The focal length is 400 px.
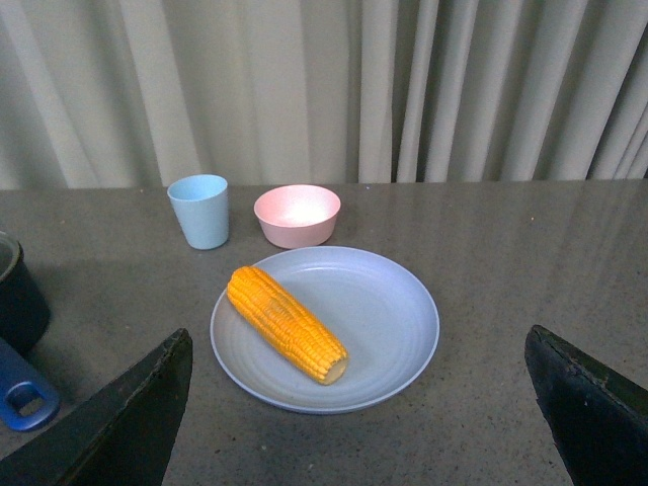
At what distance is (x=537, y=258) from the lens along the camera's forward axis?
53.3cm

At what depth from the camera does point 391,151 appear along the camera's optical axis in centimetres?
69.8

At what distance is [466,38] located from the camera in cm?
56.9

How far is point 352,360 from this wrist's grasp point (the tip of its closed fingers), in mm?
297

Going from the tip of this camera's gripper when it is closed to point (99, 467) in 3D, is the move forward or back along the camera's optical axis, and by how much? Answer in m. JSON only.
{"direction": "back", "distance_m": 0.036}

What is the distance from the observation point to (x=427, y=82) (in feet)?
2.08

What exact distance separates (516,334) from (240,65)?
53.7cm

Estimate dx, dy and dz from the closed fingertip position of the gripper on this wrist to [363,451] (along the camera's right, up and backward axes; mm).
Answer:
(23, -137, -215)

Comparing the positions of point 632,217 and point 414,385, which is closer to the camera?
point 414,385

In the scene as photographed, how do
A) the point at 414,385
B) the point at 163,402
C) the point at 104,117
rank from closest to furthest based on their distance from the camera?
the point at 163,402
the point at 414,385
the point at 104,117

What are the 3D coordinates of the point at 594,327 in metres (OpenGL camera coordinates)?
(0.288, -0.085, -0.425)

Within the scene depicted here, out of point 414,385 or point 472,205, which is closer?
point 414,385

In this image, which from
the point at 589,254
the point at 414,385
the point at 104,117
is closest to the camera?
the point at 414,385

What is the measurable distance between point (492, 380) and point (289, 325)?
0.638ft

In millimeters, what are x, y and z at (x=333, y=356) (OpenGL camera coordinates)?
(8, -94, -346)

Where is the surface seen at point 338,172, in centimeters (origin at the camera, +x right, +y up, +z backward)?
(2.6, 13.5, -72.8)

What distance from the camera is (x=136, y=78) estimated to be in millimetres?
635

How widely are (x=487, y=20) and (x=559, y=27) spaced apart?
0.10m

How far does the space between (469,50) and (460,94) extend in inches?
2.51

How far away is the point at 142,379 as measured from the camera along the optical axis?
7.8 centimetres

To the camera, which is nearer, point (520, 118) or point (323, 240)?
point (323, 240)

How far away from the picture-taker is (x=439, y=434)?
32.6 centimetres

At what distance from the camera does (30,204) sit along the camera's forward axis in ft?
2.23

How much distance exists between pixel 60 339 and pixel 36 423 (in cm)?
19.5

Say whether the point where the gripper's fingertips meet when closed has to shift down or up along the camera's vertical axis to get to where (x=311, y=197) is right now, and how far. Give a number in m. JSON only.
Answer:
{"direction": "up", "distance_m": 0.099}

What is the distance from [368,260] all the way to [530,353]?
38.7 cm

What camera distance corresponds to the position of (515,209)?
65.2 cm
